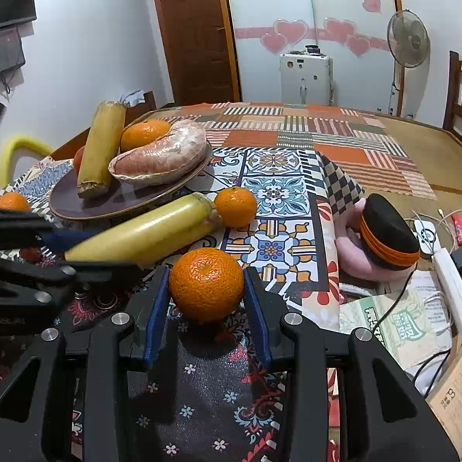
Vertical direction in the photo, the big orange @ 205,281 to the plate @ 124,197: up.
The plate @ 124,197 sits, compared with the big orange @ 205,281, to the left in the photo.
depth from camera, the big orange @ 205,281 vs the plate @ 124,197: closer
